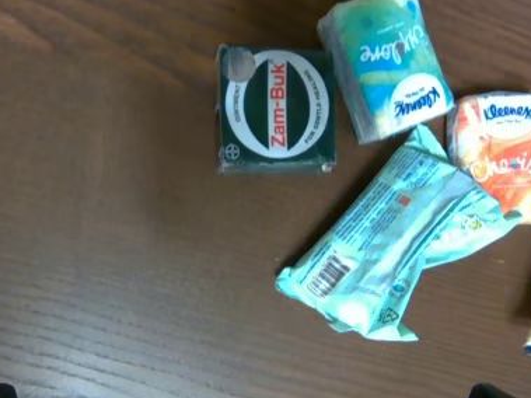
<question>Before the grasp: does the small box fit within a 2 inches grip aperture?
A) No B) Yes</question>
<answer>A</answer>
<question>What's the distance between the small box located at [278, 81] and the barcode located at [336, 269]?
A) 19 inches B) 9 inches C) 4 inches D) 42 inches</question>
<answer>C</answer>
